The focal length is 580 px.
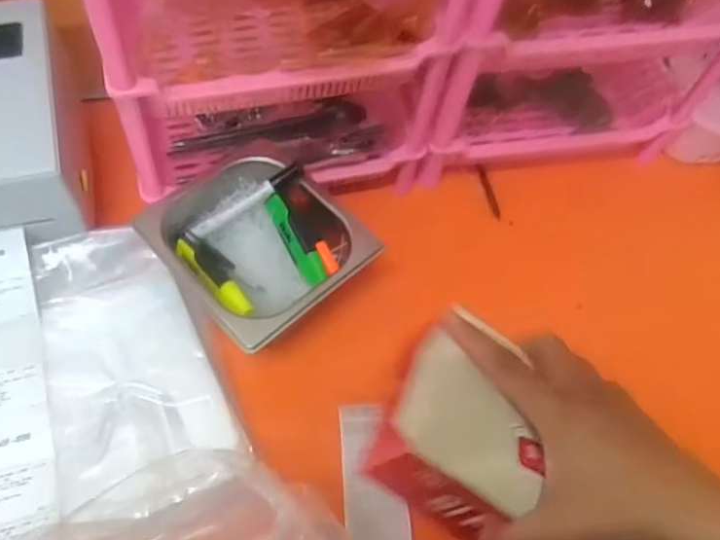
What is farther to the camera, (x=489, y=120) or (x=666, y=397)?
(x=666, y=397)

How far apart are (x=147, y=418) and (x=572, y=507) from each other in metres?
0.342

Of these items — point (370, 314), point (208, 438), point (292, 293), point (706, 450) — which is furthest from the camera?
point (706, 450)

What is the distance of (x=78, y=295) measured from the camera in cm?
53.0

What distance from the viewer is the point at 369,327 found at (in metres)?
0.637

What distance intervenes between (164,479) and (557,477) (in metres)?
0.308

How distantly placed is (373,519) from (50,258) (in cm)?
38.1

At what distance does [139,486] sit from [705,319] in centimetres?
107.3

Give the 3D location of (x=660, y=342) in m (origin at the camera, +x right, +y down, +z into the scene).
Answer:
(0.585, 0.144, 1.215)

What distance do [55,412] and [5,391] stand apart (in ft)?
0.157

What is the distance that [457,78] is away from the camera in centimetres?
56.2

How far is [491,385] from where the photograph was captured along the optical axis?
340 mm

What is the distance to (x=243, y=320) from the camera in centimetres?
47.3

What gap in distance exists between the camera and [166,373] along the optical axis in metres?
0.508

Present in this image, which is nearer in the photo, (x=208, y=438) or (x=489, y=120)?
(x=208, y=438)

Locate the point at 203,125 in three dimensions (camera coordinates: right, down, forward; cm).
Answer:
(-18.5, -17.0, 66.9)

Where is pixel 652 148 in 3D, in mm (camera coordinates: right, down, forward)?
(337, -141, 725)

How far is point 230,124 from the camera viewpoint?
0.678 meters

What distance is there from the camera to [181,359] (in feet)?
1.695

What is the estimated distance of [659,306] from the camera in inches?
47.21

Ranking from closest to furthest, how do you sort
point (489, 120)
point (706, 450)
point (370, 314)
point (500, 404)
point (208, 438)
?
1. point (500, 404)
2. point (208, 438)
3. point (370, 314)
4. point (489, 120)
5. point (706, 450)

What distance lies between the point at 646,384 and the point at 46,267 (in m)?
1.152

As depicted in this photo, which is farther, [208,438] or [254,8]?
[254,8]
